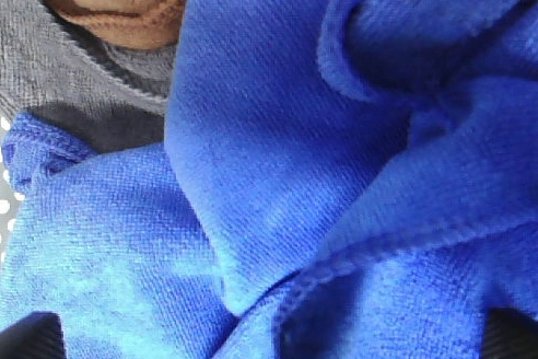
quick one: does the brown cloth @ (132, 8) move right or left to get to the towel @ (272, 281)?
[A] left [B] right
B
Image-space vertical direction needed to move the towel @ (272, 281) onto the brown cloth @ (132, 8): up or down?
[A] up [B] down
A
